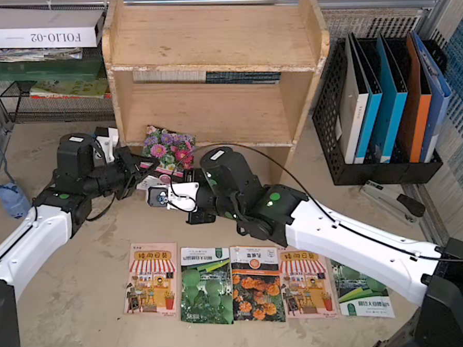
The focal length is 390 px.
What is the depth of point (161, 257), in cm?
93.6
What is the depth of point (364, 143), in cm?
95.7
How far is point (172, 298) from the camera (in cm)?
87.4
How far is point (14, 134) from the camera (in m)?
1.21
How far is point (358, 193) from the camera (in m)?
1.04
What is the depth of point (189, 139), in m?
0.89
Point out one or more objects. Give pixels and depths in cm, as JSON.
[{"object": "lower pink shop seed bag", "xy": [151, 286], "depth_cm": 89.3}, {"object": "orange marigold seed bag", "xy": [257, 294], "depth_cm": 87.7}, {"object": "lower green melon seed bag", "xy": [207, 297], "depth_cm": 87.4}, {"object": "white binder", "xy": [354, 107], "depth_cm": 86.6}, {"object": "green book on rack", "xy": [50, 76], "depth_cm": 95.3}, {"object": "black wire rack", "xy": [69, 83], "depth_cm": 103.9}]
